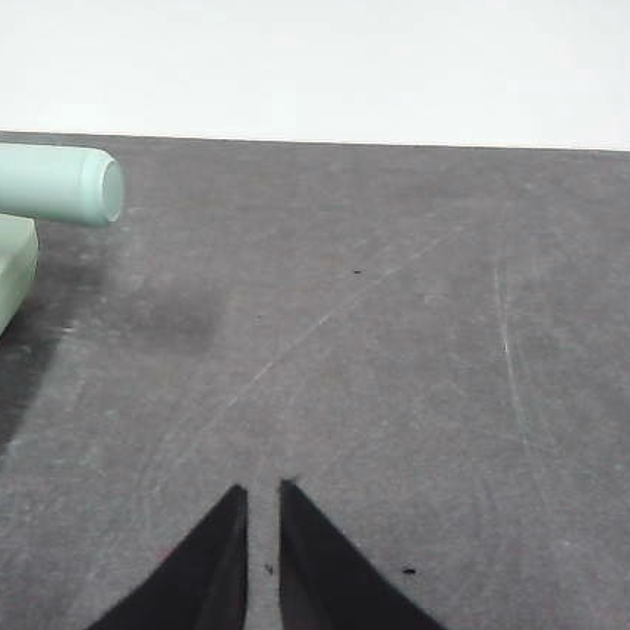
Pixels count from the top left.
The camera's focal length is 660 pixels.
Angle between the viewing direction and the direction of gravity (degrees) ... 59°
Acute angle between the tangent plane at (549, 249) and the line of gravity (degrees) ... 90°
